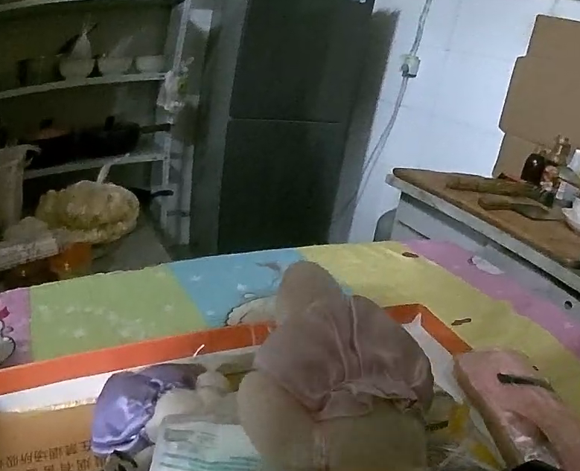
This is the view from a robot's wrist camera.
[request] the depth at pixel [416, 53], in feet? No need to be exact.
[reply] Roughly 6 feet
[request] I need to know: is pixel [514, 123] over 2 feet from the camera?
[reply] Yes
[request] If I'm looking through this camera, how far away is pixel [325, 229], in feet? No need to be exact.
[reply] Roughly 8 feet
